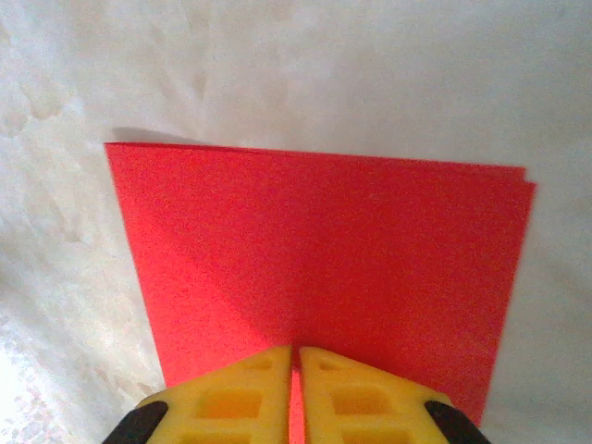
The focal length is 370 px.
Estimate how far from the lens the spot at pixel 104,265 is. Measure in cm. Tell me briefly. The spot at pixel 104,265 lies at roughly 13.0 centimetres from the camera.
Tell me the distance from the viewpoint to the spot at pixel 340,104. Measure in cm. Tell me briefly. From the lens, the spot at pixel 340,104 is about 6.4 centimetres away.
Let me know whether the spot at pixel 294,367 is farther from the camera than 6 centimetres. Yes
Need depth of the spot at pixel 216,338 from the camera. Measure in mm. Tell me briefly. The estimated depth of the spot at pixel 216,338 from the camera is 107 millimetres.
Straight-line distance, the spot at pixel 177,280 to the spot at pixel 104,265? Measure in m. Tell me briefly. The distance from the spot at pixel 177,280 to the spot at pixel 104,265 is 0.042 metres.
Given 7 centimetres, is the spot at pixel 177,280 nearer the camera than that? No
